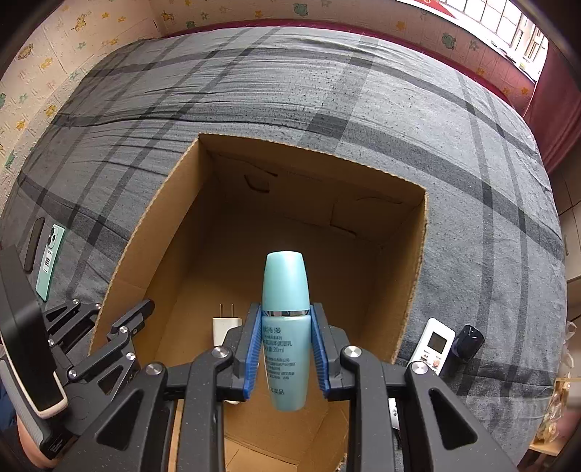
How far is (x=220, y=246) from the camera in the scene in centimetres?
26.1

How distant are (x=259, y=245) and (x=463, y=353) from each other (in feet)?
0.920

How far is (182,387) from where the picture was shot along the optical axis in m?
0.064

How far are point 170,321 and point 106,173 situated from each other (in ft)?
1.124

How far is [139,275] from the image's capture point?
0.166 metres

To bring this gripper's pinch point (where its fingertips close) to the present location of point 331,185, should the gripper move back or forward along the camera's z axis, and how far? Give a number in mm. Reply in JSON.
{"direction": "forward", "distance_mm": 58}

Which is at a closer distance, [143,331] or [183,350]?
[143,331]

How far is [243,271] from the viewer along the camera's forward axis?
0.249 m

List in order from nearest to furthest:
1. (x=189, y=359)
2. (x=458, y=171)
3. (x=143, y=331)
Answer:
(x=143, y=331) < (x=189, y=359) < (x=458, y=171)

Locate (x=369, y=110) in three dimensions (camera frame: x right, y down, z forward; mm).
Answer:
(149, -256, 324)

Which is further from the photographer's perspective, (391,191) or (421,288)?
(421,288)

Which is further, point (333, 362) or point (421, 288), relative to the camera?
point (421, 288)

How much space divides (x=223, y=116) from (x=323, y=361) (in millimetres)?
419

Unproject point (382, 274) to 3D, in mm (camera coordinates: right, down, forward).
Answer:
(99, 23, 215)

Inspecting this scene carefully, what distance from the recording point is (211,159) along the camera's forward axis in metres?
0.210

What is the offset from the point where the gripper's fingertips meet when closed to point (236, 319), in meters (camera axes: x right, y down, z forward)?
(-0.051, 0.031, 0.082)

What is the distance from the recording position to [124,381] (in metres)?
0.102

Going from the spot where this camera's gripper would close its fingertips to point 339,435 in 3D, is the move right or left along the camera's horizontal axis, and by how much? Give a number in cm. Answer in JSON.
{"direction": "right", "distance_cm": 4.0}

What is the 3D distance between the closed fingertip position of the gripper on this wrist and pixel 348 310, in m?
0.121

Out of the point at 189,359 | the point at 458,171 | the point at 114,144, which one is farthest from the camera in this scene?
the point at 114,144

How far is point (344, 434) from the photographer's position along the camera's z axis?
12.0 cm

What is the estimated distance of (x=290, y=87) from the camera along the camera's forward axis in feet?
1.166

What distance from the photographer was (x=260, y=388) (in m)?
0.206

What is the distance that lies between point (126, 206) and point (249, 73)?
0.394 m

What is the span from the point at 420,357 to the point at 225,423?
0.232 meters

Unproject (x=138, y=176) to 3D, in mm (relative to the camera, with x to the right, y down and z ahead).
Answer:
(-260, -133, 313)

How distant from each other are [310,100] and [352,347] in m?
0.406
